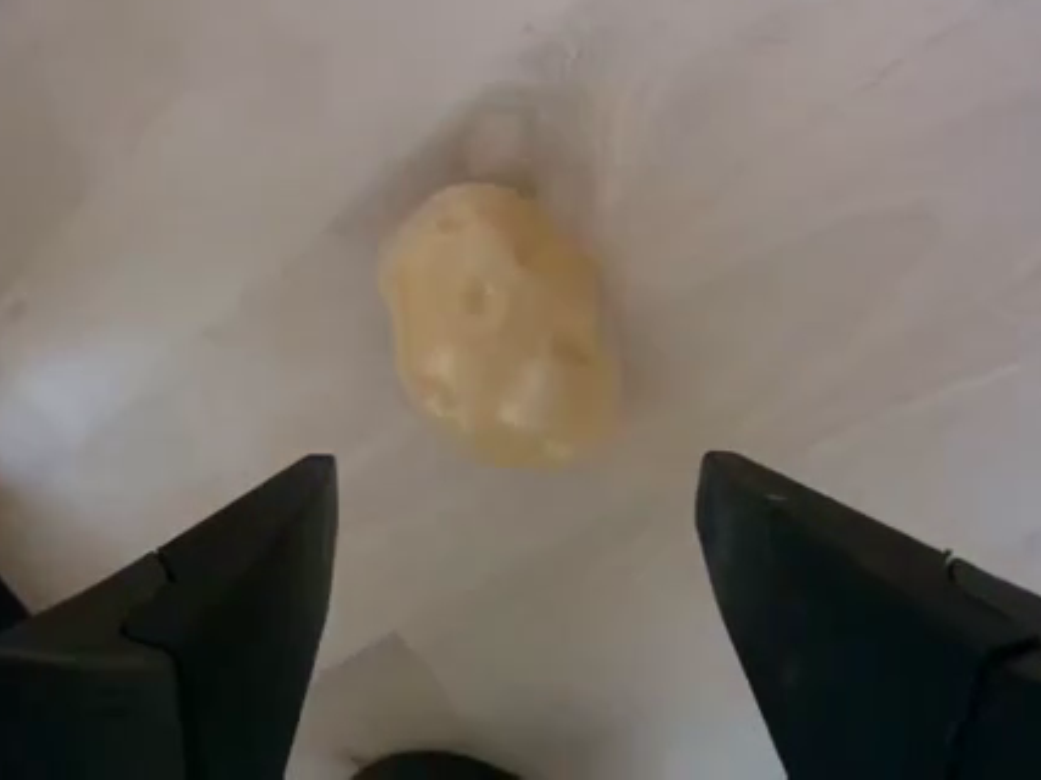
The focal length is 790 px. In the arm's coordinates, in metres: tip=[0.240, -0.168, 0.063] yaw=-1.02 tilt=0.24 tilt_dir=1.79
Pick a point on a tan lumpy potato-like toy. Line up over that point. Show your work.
Tan lumpy potato-like toy: at (503, 354)
Where the gripper would land: (528, 395)
Gap right in the picture ≈ -0.005 m
Gap up in the picture ≈ 0.008 m
Picture right, in the arm's axes = (cos(yaw), sin(yaw)) = (cos(-1.02), sin(-1.02)) = (0.523, -0.852)
Picture up, in the arm's axes = (-sin(yaw), cos(yaw)) = (0.852, 0.523)
Move = gap right × picture right + gap up × picture up = -0.005 × (0.523, -0.852) + 0.008 × (0.852, 0.523) = (0.004, 0.008) m
Goal = tip + move = (0.240, -0.168) + (0.004, 0.008) = (0.244, -0.160) m
Length of the move = √(0.004² + 0.008²) = 0.009 m
Already lined up (within 0.02 m)? 0.009 < 0.02, so yes
